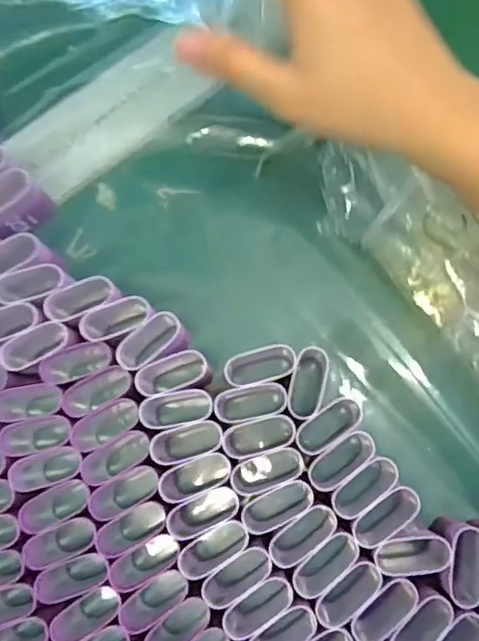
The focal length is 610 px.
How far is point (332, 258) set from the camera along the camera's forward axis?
0.33 m

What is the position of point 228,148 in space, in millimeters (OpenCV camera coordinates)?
(-6, -98, 346)

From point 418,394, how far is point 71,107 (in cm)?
26.0

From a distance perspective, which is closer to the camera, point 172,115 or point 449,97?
point 449,97

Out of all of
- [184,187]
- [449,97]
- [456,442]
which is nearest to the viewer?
[449,97]

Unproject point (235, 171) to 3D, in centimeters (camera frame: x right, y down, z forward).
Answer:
(-0.2, -8.4, 34.2)

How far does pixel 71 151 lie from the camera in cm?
35.9

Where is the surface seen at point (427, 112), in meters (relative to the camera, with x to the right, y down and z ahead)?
(0.080, -0.089, 0.257)

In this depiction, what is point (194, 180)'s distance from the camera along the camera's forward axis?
0.35 meters

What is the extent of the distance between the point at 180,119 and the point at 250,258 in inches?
3.68

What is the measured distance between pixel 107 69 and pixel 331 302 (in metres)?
0.20

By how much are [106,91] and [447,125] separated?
0.21 meters

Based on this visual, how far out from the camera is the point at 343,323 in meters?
0.33

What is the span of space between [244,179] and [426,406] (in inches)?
6.25

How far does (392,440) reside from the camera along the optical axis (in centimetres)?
31.7

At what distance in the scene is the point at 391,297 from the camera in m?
0.32

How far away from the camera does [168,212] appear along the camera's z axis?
34.7 cm

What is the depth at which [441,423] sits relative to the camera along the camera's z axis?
31.2 cm

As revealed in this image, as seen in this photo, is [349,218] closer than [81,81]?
Yes

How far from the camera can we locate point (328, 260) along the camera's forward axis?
32.9cm

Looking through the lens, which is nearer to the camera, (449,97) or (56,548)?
(449,97)

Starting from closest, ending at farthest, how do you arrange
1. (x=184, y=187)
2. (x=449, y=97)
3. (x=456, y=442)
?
(x=449, y=97), (x=456, y=442), (x=184, y=187)
